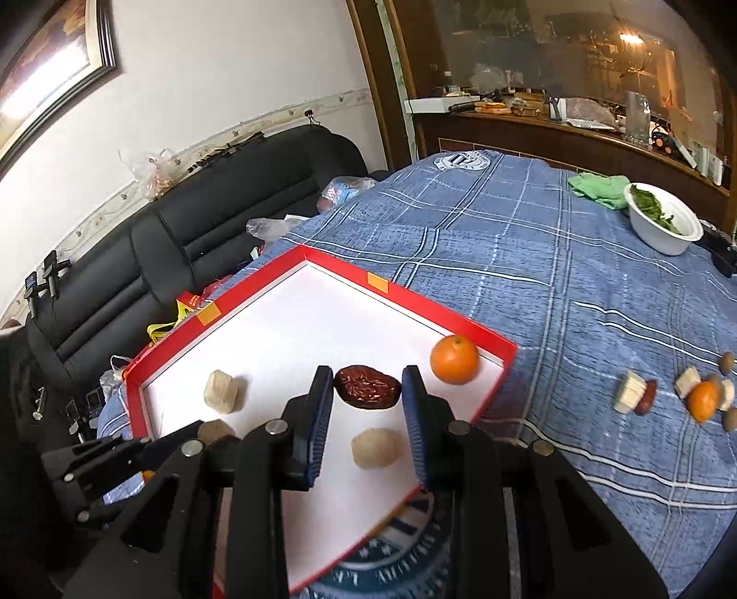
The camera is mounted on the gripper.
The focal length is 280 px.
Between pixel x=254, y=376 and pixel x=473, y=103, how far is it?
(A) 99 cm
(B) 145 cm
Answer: (A)
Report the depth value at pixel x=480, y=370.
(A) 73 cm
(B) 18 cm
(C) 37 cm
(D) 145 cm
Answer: (B)
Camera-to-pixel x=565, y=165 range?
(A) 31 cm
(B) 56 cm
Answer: (B)
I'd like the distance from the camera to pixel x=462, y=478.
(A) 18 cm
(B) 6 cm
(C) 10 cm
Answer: (B)
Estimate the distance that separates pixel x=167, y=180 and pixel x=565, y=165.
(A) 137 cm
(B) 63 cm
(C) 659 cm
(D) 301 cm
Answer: (A)
